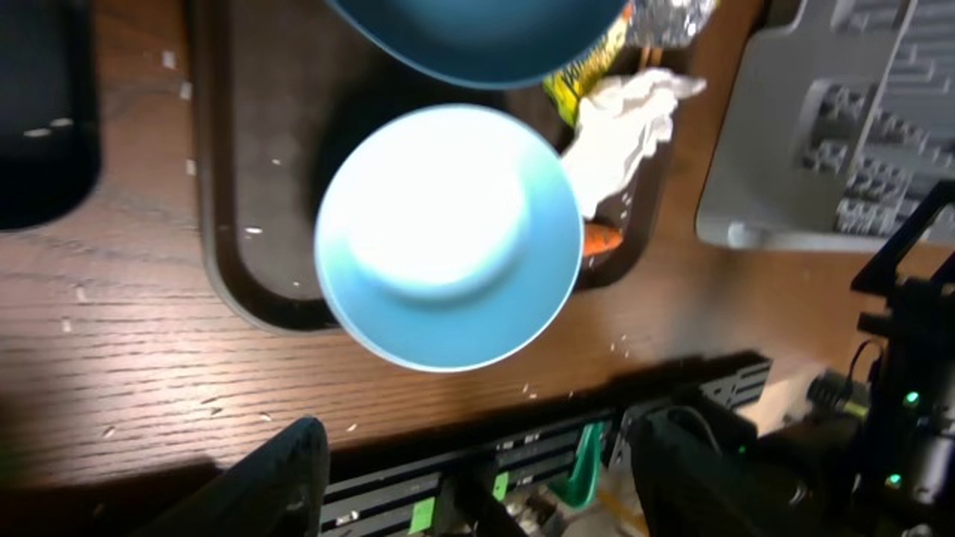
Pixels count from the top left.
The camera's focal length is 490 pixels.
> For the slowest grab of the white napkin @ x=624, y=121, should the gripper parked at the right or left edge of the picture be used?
left
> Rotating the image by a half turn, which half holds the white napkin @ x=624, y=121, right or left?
left
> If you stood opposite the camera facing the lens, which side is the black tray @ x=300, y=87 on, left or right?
right
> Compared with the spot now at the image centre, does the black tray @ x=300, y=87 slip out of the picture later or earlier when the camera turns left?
later
